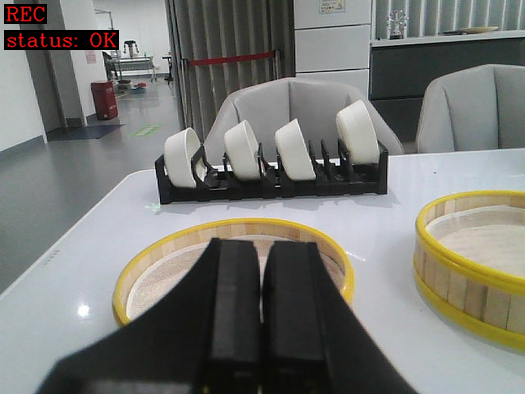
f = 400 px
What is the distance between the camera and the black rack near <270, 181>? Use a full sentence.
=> The camera sees the black rack near <270, 181> at a depth of 71.6 cm.
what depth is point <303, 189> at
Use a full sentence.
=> Point <303, 189> appears at a camera distance of 70.6 cm.
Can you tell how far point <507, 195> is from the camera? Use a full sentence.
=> Relative to the camera, point <507, 195> sits at a depth of 51.1 cm.
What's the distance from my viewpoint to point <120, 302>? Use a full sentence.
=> The distance between the lens and point <120, 302> is 35.3 cm.
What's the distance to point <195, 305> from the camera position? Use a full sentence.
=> Point <195, 305> has a depth from the camera of 8.2 cm.
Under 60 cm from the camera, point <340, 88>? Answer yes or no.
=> No.
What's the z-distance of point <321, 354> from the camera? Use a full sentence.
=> The scene depth at point <321, 354> is 7.2 cm.
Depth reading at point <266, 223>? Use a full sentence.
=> The range from the camera to point <266, 223> is 47.8 cm.
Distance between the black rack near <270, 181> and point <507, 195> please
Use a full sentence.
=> A straight line from the black rack near <270, 181> to point <507, 195> would be 35.9 cm long.
